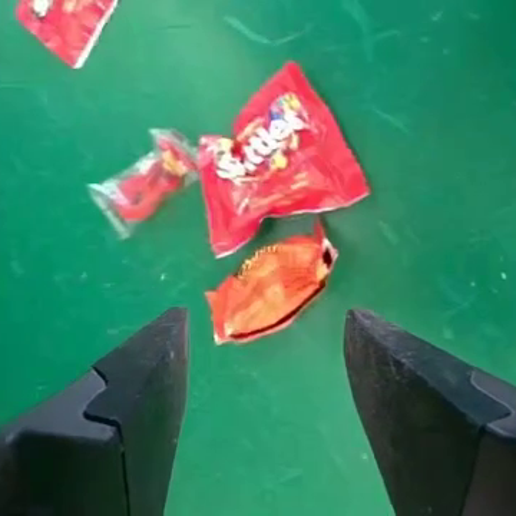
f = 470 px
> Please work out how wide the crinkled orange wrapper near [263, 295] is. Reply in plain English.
Maybe 1.5 inches.
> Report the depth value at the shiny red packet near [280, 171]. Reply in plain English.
That's 8.9 inches.
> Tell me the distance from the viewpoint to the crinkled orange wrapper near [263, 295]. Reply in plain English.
8.9 inches from the camera.
